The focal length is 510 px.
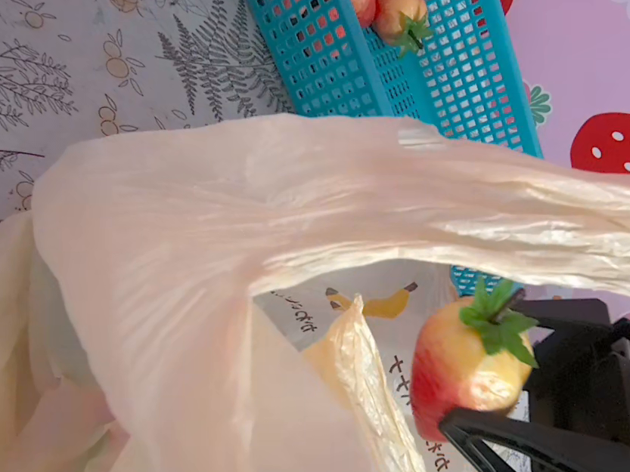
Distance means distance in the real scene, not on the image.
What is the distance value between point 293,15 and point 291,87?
0.176 ft

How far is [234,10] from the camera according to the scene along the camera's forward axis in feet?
1.357

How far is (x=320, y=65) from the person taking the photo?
15.29 inches

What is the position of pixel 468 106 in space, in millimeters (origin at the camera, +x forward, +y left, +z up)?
(560, -174, 134)

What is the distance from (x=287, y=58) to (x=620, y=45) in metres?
0.487

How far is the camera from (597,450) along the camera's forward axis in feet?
0.611

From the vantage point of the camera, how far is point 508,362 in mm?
206

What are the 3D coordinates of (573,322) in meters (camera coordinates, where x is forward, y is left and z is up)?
(0.229, -0.128, -0.040)

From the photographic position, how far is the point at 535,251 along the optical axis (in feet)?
0.520

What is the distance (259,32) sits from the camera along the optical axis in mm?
428

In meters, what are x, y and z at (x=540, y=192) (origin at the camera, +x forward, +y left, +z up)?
(0.159, -0.075, 0.013)

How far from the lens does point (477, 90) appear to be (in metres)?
0.550

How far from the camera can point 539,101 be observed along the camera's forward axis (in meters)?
0.719

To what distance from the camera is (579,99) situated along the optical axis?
0.676m

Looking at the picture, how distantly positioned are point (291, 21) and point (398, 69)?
0.192 meters
